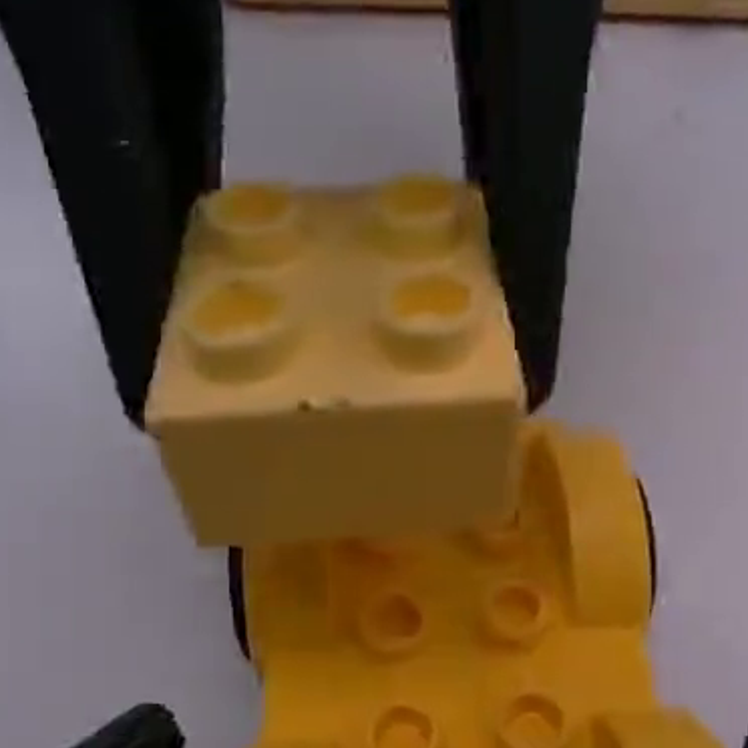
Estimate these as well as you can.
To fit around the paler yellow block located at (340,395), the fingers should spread 0.032 metres.
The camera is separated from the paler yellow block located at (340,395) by 0.069 metres.
